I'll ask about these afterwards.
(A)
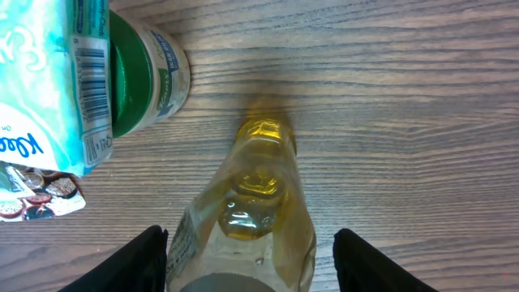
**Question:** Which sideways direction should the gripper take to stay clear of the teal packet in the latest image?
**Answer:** right

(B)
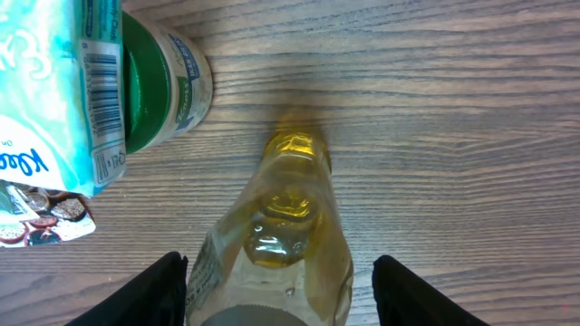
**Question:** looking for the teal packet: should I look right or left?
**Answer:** left

